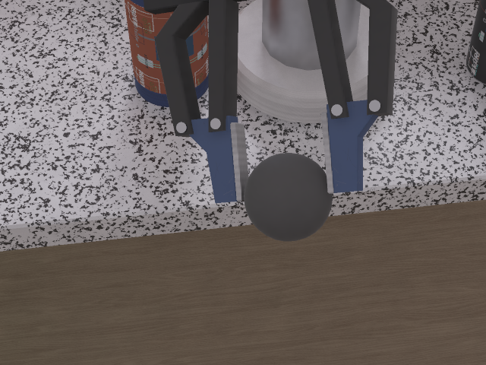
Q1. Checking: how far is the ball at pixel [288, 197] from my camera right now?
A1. 0.394 metres.

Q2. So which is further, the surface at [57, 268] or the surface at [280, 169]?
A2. the surface at [57, 268]

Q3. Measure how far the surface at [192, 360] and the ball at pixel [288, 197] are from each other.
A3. My estimate is 1.330 metres.

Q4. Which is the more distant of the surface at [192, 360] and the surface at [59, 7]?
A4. The surface at [192, 360], I'd say.

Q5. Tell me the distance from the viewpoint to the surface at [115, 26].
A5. Close to 0.873 metres.

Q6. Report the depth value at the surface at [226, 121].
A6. 0.414 metres or so.

